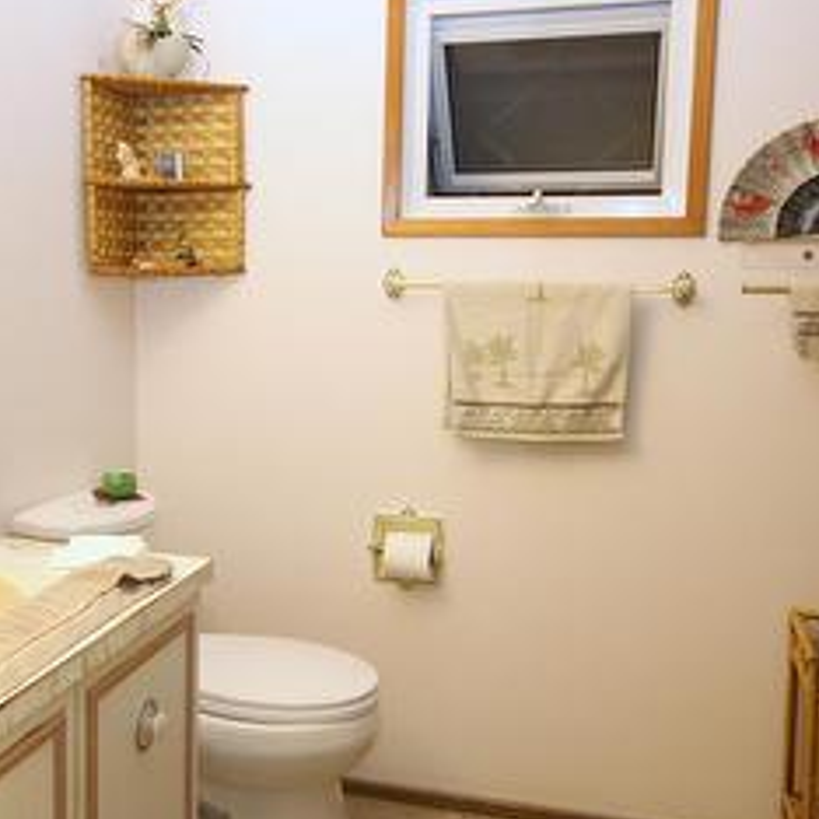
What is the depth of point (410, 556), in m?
2.27
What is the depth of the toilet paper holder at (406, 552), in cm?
232.8
